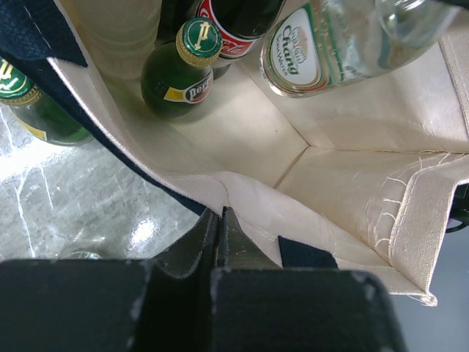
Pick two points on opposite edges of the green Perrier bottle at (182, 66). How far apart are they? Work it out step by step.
Physical span ≈ 5.3 cm
Edges: (163, 45), (207, 94)
Span in the image = √((207 - 163)² + (94 - 45)²) = 66 px
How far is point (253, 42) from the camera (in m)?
0.238
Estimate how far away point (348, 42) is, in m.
0.160
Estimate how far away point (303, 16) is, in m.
0.181
